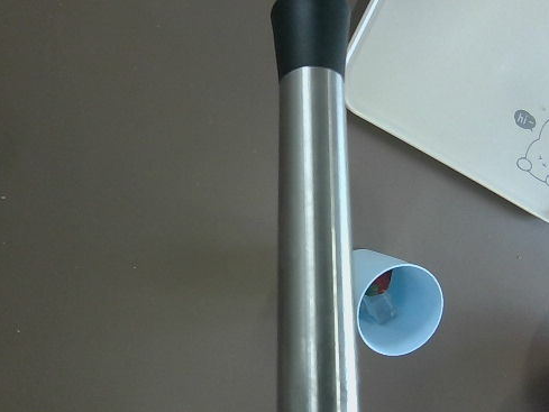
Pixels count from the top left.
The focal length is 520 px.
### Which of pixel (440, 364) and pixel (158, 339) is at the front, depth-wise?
pixel (158, 339)

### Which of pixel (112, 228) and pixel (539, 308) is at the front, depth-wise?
pixel (112, 228)

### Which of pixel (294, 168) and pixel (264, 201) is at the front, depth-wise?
pixel (294, 168)

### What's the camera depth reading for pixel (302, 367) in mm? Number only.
135

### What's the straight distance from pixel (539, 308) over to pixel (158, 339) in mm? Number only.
400

